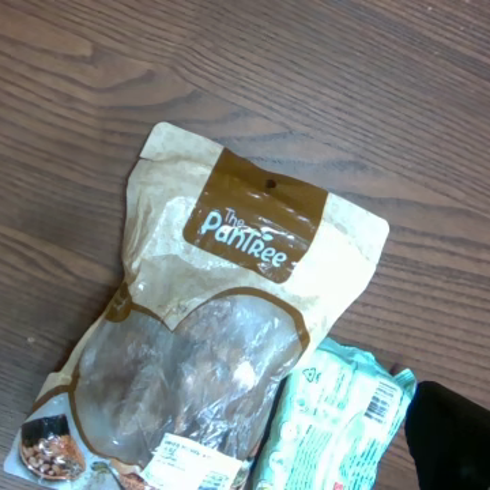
How far must the jaws travel forward to reach the level of the Pantree pouch at (x=249, y=249)?
A) 6.1 inches
B) 9.0 inches
C) 4.1 inches
D) 13.4 inches
A

Gripper-to-teal packet alignment offset, please.
A) right by 3.8 inches, down by 5.2 inches
B) right by 3.8 inches, up by 5.2 inches
C) left by 3.8 inches, up by 5.2 inches
D) left by 3.8 inches, down by 5.2 inches
A

Would lining up on the Pantree pouch at (x=249, y=249) mean heading right?
A) Yes
B) No
A

gripper pushed 2.1 inches where it points... still short of the teal packet?
A) Yes
B) No
A

